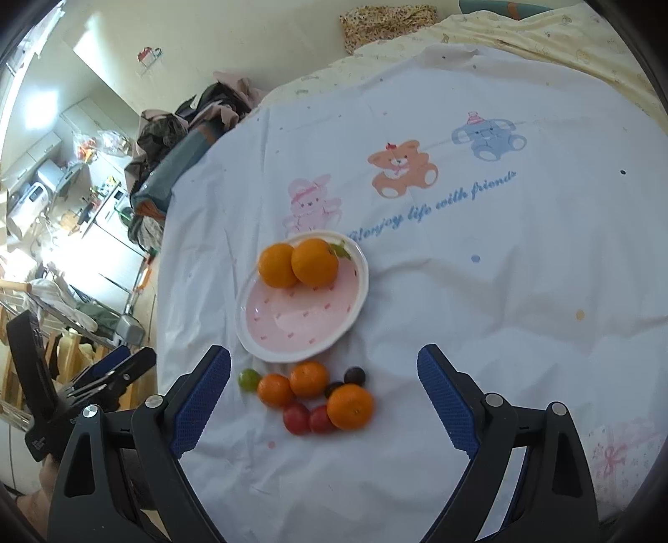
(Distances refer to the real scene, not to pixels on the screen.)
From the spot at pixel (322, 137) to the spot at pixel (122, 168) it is 298.6 centimetres.
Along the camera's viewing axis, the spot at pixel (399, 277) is 28.6 centimetres out.
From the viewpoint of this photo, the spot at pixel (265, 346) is 31.5 centimetres away.
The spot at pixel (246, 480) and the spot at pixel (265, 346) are 17.6 centimetres apart.
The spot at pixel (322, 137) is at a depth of 52.5 centimetres.
